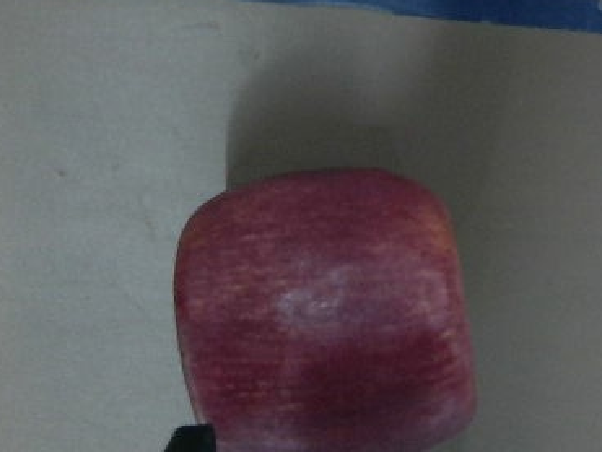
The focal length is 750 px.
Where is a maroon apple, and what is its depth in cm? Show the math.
Position in the image: (322, 332)
Edges: (179, 345), (462, 304)
Size in the image = √((462 − 179)² + (345 − 304)²) = 286 px
Real size ≈ 6.4 cm
Depth = focal length × real size / size in the image = 750 × 6.4 / 286 = 16.8 cm
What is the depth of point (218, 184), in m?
0.218
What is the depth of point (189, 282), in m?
0.166
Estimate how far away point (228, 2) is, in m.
0.200
